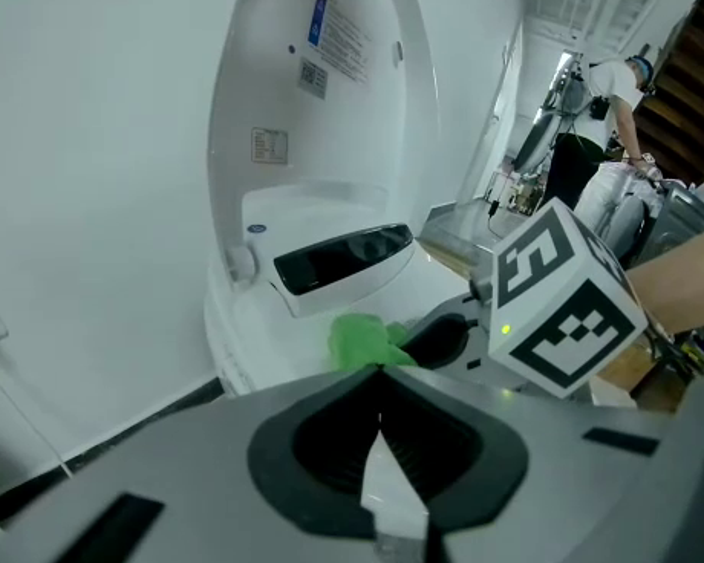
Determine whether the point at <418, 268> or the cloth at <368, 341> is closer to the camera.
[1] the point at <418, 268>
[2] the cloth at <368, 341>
2
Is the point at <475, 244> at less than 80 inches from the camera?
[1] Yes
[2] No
1
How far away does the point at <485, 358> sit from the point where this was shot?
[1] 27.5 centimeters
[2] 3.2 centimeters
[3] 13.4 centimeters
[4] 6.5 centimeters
3
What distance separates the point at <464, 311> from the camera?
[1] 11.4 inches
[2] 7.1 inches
2
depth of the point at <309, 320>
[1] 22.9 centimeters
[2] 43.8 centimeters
1
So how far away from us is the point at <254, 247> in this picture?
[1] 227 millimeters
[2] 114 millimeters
1
